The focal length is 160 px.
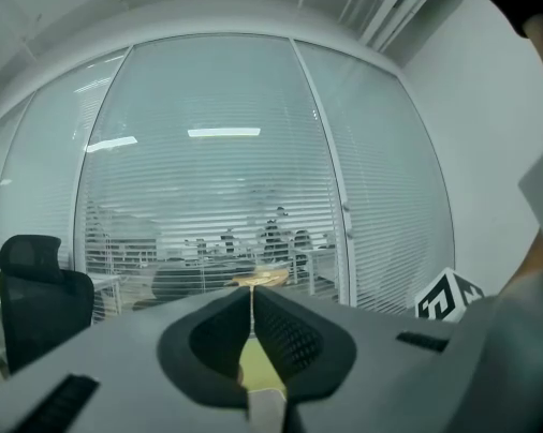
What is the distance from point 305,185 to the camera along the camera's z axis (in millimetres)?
611

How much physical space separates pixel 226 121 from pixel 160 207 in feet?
1.38

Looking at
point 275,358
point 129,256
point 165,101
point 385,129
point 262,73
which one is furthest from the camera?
point 385,129

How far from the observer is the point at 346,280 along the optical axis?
0.60 m

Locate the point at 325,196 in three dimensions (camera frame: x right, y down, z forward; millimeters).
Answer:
(213, -76, 624)

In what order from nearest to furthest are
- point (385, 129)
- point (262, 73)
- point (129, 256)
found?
point (129, 256) < point (262, 73) < point (385, 129)

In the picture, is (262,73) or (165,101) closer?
(165,101)

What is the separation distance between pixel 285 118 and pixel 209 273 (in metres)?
0.69

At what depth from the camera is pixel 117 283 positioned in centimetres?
40.7

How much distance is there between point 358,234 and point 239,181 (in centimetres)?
51.6

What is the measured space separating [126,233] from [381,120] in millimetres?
1366

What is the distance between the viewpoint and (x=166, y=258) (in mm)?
468

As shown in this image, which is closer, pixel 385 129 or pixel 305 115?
pixel 305 115

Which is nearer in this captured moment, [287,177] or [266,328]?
[266,328]

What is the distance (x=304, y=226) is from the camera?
592 millimetres

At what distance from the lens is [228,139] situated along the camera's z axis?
0.56 meters

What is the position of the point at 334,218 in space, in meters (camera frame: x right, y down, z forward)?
(0.245, 0.007, 0.620)

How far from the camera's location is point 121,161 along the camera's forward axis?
1.461 feet

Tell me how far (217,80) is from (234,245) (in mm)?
746

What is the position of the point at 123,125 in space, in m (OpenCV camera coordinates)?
(-0.612, -0.384, 0.456)

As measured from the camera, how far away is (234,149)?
0.56 meters

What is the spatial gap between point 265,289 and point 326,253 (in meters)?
0.56

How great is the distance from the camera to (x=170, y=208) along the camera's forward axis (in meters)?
0.48
